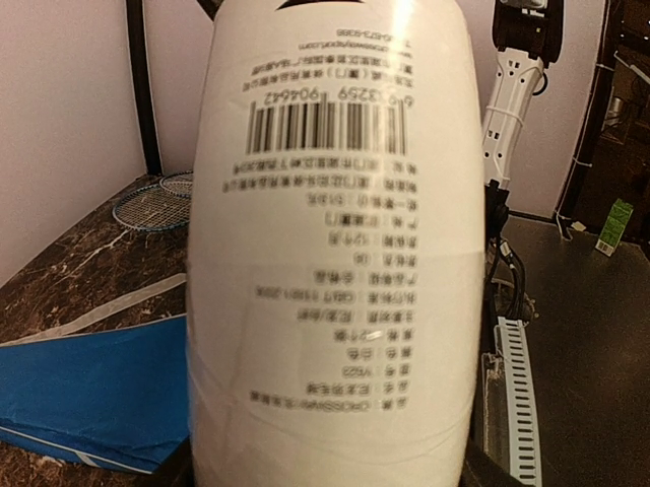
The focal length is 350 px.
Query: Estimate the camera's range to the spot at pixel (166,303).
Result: 0.449 metres
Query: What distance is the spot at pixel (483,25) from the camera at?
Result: 0.509 metres
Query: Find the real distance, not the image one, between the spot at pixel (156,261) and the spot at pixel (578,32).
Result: 0.869 metres
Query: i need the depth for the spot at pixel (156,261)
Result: 0.526 metres
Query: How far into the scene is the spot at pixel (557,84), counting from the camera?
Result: 0.514 metres
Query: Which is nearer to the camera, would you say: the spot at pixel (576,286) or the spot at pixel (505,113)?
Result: The spot at pixel (505,113)
